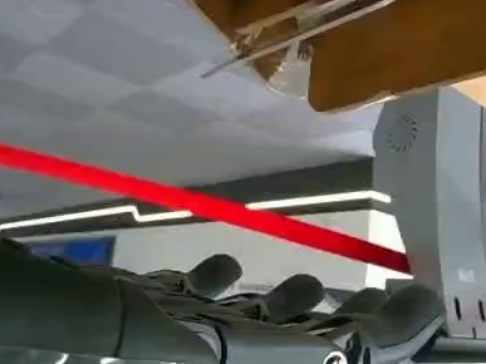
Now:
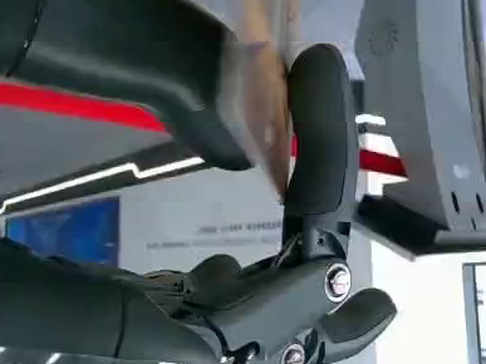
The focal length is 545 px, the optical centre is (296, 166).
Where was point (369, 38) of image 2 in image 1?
[389, 133]
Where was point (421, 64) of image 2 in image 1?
[436, 165]
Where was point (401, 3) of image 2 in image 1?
[422, 102]
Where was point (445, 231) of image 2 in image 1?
[445, 338]
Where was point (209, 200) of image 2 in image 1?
[204, 253]
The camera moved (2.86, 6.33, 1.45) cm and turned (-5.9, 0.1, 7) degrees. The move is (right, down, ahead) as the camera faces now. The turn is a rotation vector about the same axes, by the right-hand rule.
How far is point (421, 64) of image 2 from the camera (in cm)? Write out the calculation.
Same point in image 1: (436, 165)
Lens distortion: small
Without the rotation = (436, 165) rotated by (5.9, -0.1, -7) degrees = (431, 92)
Shift in y = 92 - 64 = 28 px
Pixels from centre = 92 - 166 = -74 px
Depth = (focal length · move down - pixels from centre · move ahead) / shift = (545 · 6.33 - (-74) · 1.45) / 28 = (3449.85 - (-107.3)) / 28 = 3557.15 / 28 = 127.0 cm
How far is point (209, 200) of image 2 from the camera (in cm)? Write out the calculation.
Same point in image 1: (204, 253)
Lens distortion: small
Without the rotation = (204, 253) rotated by (5.9, -0.1, -7) degrees = (212, 207)
Shift in y = 207 - 200 = 7 px, too small to triangulate
Estimated depth ≈ 458.9 cm
